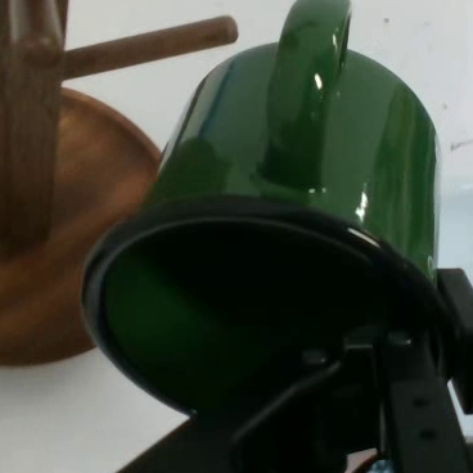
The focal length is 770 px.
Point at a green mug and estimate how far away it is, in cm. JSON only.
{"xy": [193, 269], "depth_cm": 21.9}
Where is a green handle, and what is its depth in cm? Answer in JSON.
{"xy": [310, 57], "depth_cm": 15.6}
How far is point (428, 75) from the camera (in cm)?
52.0
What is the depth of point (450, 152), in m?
0.497
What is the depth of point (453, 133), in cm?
50.5
